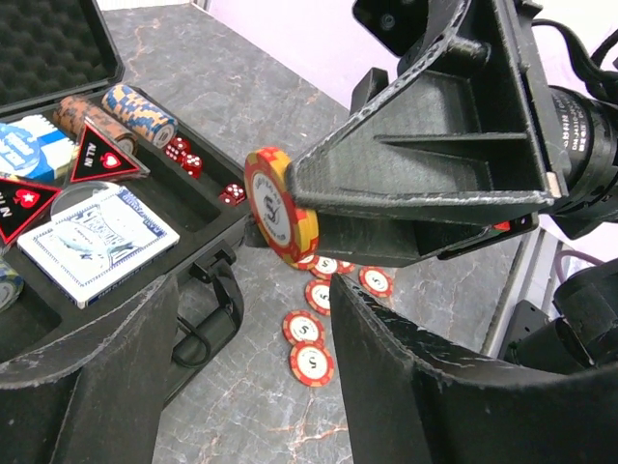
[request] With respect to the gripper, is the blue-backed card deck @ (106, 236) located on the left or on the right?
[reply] left
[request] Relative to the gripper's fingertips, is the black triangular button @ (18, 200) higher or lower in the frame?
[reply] higher
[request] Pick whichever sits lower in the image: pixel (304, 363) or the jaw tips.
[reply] pixel (304, 363)
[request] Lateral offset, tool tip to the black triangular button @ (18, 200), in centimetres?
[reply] 16.4 centimetres to the left
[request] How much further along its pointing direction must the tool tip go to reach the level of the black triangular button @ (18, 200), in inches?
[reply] 4.8 inches
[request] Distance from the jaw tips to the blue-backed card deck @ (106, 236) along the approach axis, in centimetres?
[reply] 10.5 centimetres
